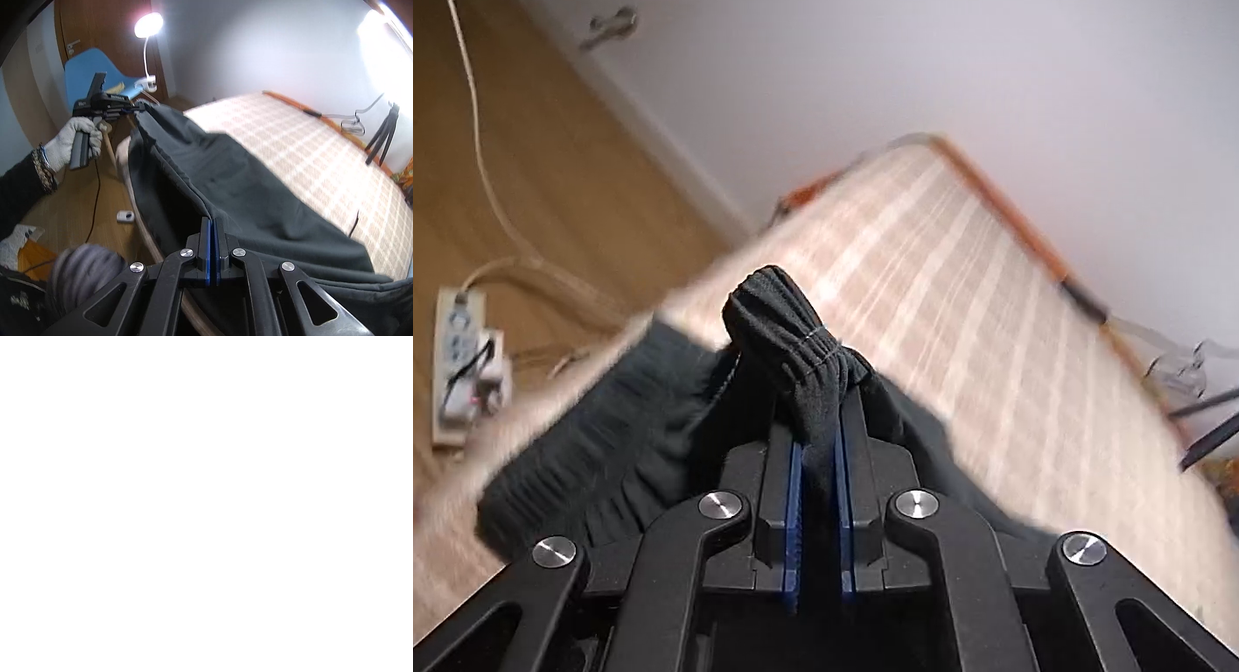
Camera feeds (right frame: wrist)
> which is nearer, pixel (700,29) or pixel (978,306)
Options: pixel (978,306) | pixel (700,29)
pixel (978,306)
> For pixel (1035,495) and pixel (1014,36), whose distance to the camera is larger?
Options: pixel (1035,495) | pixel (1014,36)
pixel (1014,36)
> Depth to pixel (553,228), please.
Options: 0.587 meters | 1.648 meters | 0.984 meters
0.587 meters
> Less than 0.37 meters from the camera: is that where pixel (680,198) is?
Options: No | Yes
No
